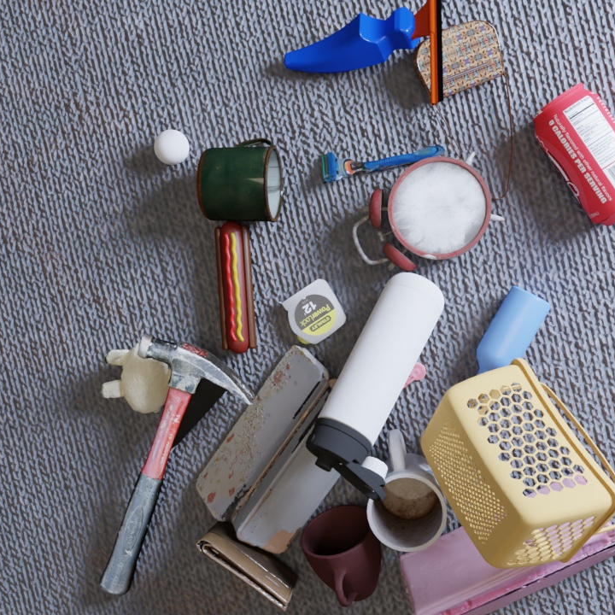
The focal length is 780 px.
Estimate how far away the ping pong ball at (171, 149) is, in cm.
91.3
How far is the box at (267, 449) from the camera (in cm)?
91.2
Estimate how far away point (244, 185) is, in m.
0.849
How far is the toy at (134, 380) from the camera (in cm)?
92.4
